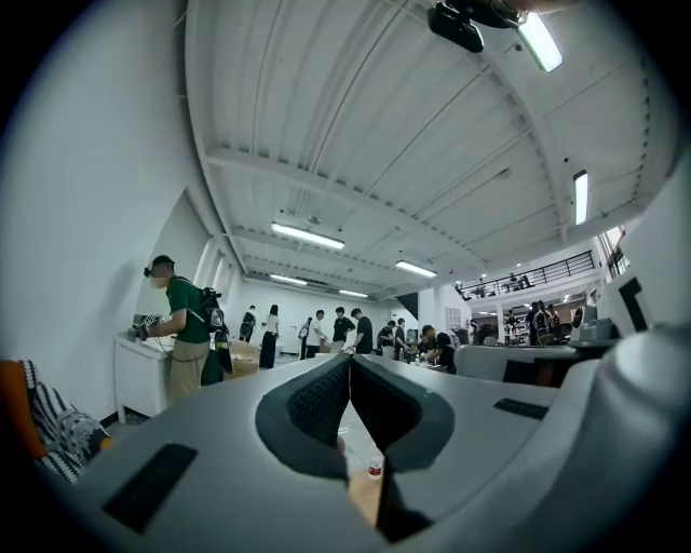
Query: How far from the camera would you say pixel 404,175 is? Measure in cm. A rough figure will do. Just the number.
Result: 162
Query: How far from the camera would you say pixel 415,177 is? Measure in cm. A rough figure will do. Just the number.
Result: 162
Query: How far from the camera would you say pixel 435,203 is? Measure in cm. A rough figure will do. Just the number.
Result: 194
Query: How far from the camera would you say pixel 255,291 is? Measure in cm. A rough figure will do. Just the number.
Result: 456
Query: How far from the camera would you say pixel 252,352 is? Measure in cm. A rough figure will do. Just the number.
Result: 256
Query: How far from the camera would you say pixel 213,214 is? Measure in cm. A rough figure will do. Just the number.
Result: 206
